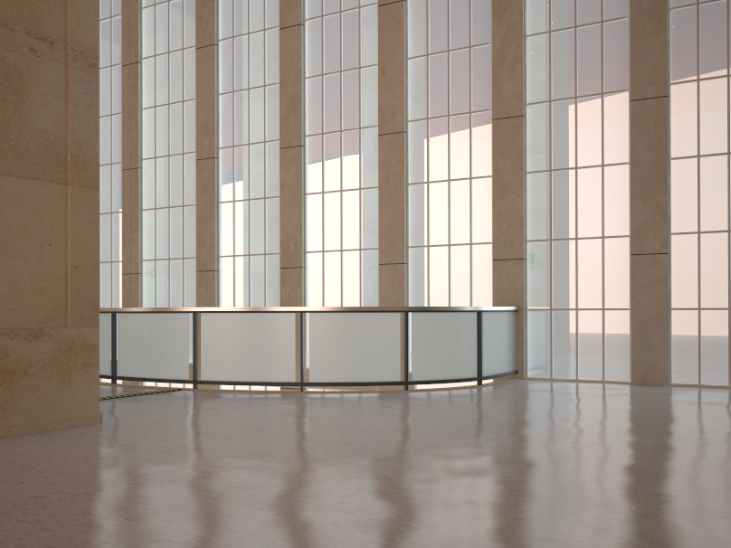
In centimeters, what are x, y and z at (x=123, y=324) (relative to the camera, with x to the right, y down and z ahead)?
(-549, 114, 1798)

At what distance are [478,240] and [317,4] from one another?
855 cm

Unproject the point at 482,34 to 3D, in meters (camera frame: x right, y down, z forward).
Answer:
(2.96, -6.04, 20.62)

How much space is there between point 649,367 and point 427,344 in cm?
523

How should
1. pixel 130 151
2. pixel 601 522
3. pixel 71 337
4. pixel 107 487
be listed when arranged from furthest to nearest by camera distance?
pixel 130 151, pixel 71 337, pixel 107 487, pixel 601 522

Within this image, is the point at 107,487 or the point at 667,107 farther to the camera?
the point at 667,107

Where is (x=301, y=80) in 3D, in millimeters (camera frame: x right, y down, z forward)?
(-1840, -5546, 23246)

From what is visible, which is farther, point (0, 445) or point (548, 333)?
point (548, 333)

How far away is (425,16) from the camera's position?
70.4ft

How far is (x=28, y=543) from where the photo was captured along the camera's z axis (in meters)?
5.66

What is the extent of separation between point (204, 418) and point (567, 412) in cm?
588

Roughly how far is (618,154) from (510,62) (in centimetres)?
356

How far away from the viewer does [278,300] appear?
23.6 m

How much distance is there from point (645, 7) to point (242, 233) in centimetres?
1259

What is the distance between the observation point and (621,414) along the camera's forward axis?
42.4 ft

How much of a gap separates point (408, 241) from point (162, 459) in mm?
13288

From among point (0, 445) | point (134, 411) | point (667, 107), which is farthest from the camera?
point (667, 107)

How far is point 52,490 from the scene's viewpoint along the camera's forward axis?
737 centimetres

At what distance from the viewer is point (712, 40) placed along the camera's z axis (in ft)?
58.7

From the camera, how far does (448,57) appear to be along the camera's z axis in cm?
2104

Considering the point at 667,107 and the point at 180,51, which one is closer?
the point at 667,107

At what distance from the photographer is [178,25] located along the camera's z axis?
26.0 meters

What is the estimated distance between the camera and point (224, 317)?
16.8 metres
